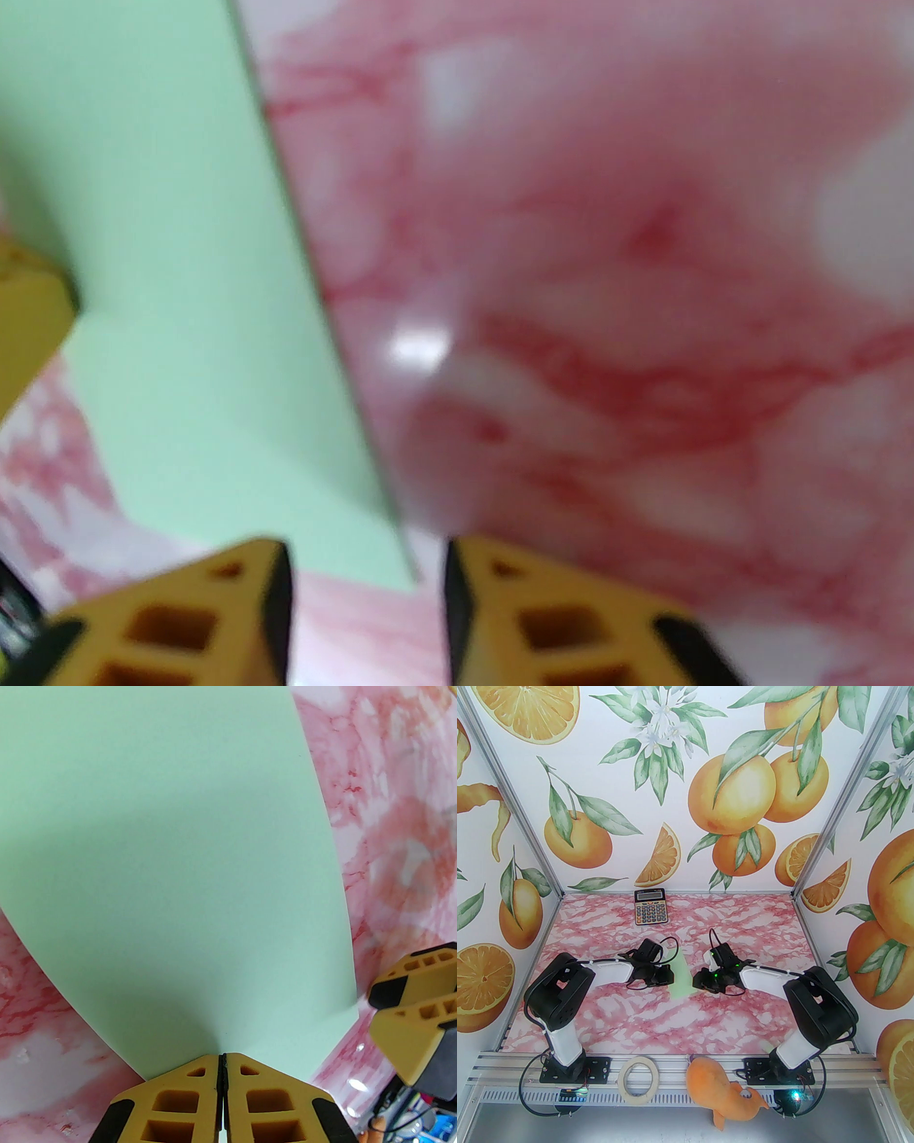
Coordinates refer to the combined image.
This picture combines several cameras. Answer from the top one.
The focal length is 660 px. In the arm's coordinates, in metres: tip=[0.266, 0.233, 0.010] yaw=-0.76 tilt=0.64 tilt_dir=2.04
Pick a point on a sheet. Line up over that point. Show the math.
Sheet: pixel (154, 169)
Going straight down, the gripper lands at: (423, 543)
Offset right in the image ≈ -0.054 m
Offset up in the image ≈ 0.057 m
Image right, in the arm's axes = (cos(yaw), sin(yaw)) = (cos(-0.76), sin(-0.76)) = (0.725, -0.689)
Image up, in the arm's axes = (-sin(yaw), cos(yaw)) = (0.689, 0.725)
Move = offset right * image right + offset up * image up = -0.054 * (0.725, -0.689) + 0.057 * (0.689, 0.725) = (0.000, 0.079) m
Goal = tip + move = (0.266, 0.233) + (0.000, 0.079) = (0.266, 0.312) m
Distance to move = sqrt(0.000^2 + 0.079^2) = 0.079 m
Already lined up (within 0.02 m)? 0.079 >= 0.02, so no
